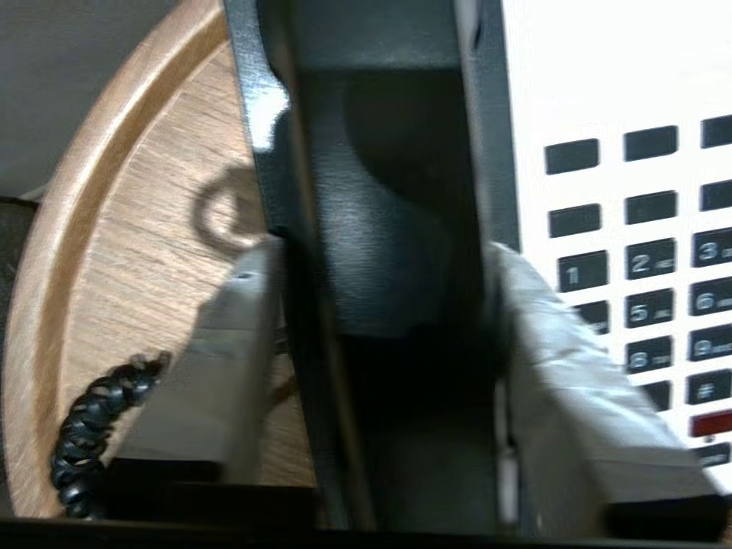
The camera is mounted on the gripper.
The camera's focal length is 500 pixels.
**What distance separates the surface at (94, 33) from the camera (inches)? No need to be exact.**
12 in from the camera.

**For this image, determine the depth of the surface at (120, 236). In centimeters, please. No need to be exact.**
It's 17 cm away.

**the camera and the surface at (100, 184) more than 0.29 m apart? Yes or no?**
no

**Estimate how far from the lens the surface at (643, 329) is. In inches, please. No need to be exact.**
I'd say 5 in.

